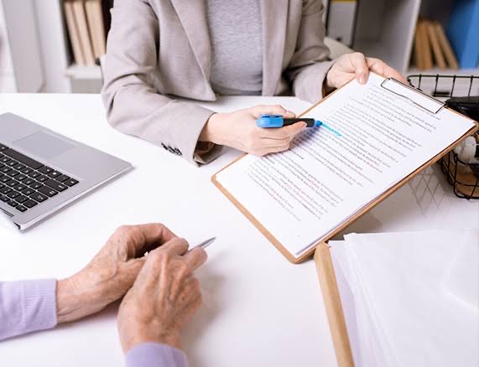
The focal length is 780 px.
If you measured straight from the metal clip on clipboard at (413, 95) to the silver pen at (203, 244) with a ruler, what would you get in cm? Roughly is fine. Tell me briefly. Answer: Around 37cm, point to point.
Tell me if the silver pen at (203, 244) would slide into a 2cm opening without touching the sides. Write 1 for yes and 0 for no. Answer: 1
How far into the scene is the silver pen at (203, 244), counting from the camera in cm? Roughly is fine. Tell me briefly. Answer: Approximately 99cm.
